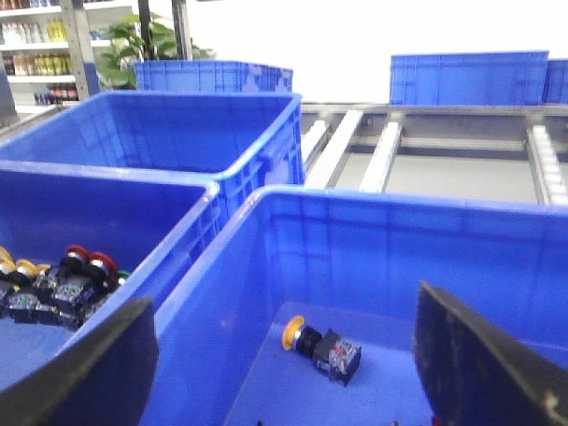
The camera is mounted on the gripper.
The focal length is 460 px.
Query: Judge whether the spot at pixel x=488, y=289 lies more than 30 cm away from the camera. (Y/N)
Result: Y
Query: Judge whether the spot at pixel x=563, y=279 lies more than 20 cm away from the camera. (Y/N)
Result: Y
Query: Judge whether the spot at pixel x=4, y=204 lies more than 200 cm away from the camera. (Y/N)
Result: N
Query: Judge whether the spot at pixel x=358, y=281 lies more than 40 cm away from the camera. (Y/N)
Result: Y
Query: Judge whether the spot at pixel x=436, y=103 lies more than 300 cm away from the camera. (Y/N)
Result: N
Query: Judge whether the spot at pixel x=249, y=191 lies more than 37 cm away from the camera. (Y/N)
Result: Y
